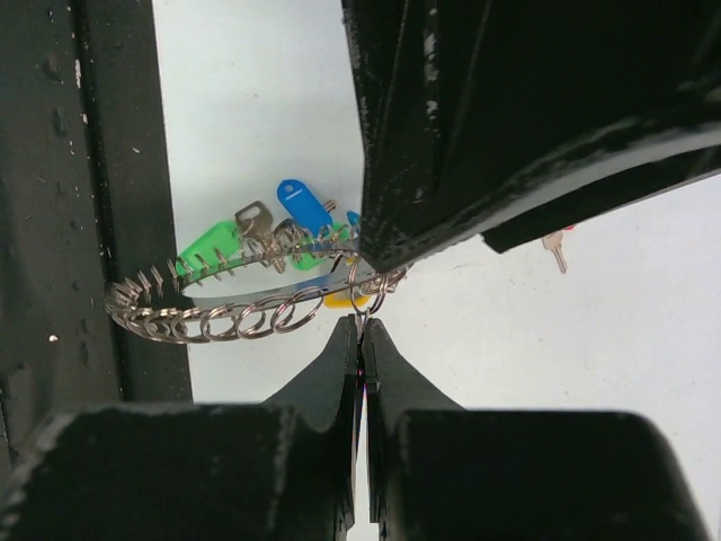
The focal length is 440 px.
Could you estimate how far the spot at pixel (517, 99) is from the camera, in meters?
about 0.067 meters
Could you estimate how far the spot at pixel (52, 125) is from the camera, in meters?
about 0.245 meters
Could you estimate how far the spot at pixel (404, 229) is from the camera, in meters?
about 0.098 meters
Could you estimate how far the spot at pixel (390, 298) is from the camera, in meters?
about 0.357 meters
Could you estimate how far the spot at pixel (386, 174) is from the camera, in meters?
about 0.099 meters
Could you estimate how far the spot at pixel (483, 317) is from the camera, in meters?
about 0.402 meters
